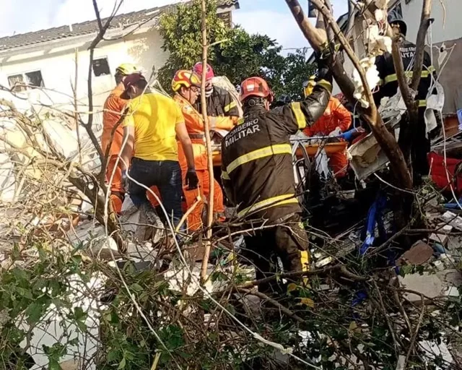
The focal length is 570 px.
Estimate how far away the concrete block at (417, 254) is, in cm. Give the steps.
Endpoints: (399, 265), (426, 242)
Real size ≈ 20.3 cm
Size in the image = √((426 - 399)² + (265 - 242)²) = 35 px
Distance = focal length · real size / size in the image = 570 · 20.3 / 35 = 330.6 cm
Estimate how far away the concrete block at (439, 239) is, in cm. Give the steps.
Endpoints: (429, 235), (446, 240)
Real size ≈ 11.5 cm
Size in the image = √((446 - 429)² + (240 - 235)²) = 18 px
Distance = focal length · real size / size in the image = 570 · 11.5 / 18 = 364.2 cm
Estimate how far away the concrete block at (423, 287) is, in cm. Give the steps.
Endpoints: (400, 285), (442, 285)
Real size ≈ 24.1 cm
Size in the image = 442 - 400 = 42 px
Distance = focal length · real size / size in the image = 570 · 24.1 / 42 = 327.1 cm
